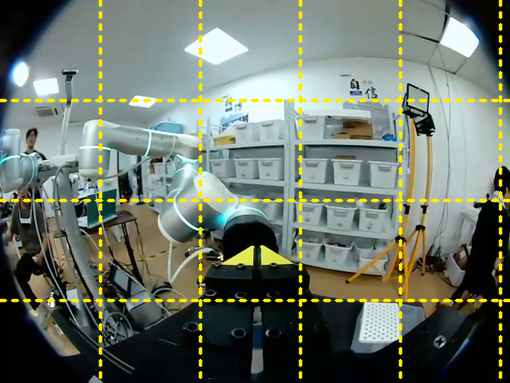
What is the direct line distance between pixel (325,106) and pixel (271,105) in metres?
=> approximately 0.77 m
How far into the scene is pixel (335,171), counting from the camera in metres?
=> approximately 1.40 m
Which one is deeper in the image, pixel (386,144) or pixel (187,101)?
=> pixel (187,101)
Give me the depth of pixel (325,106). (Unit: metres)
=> approximately 1.80 m
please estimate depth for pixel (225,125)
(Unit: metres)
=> approximately 2.64 m
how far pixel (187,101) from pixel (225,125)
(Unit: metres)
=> approximately 1.45 m
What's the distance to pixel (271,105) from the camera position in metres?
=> approximately 2.19 m
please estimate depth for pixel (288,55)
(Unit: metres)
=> approximately 1.74 m
